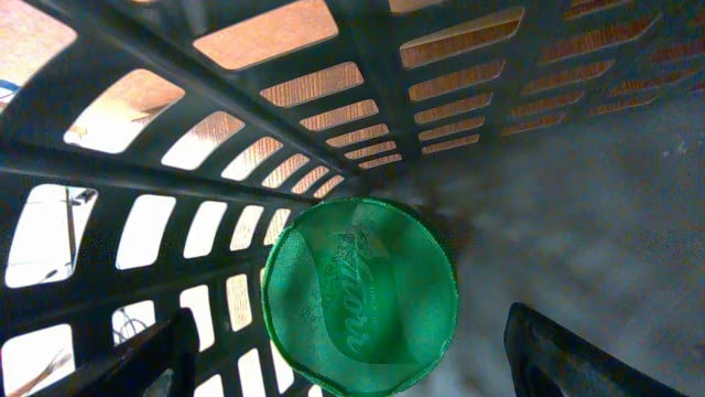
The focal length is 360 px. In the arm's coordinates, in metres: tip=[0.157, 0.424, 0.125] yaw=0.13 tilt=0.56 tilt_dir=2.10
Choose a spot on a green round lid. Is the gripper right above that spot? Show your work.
Green round lid: pixel (360, 290)
Spot straight below the gripper: (366, 306)
Gap right in the picture ≈ -0.002 m
Gap up in the picture ≈ 0.004 m
Picture right, in the arm's axes = (cos(yaw), sin(yaw)) = (cos(0.13), sin(0.13)) = (0.992, 0.130)
Picture up, in the arm's axes = (-sin(yaw), cos(yaw)) = (-0.130, 0.992)
Move = gap right * picture right + gap up * picture up = -0.002 * (0.992, 0.130) + 0.004 * (-0.130, 0.992) = (-0.003, 0.004) m
Goal = tip + move = (0.157, 0.424) + (-0.003, 0.004) = (0.154, 0.428) m
Length of the move = sqrt((-0.003)^2 + 0.004^2) = 0.005 m
Lined up (within 0.02 m)? 0.005 < 0.02, so yes
